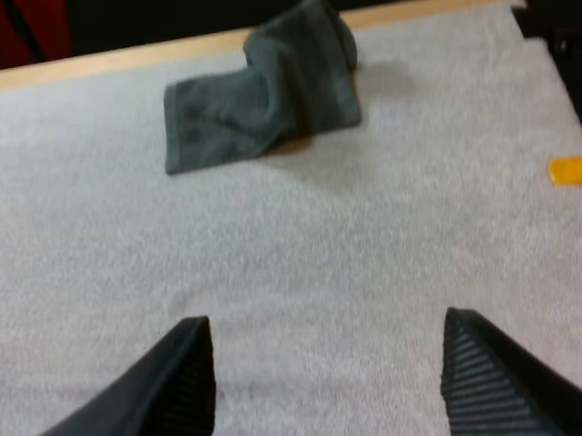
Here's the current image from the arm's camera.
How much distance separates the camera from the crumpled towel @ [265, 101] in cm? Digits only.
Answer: 53.4
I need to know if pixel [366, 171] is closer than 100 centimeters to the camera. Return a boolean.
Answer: True
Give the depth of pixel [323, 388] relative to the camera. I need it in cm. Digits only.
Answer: 36.2
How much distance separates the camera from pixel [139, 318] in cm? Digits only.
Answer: 43.8
